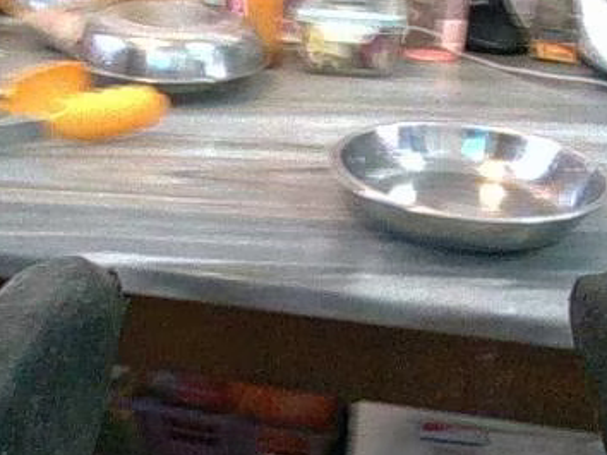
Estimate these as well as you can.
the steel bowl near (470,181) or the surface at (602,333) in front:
the surface at (602,333)
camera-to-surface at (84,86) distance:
59.3 cm
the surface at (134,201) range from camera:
41.8 cm
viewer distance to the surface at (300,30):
69.6 cm
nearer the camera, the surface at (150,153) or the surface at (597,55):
the surface at (150,153)
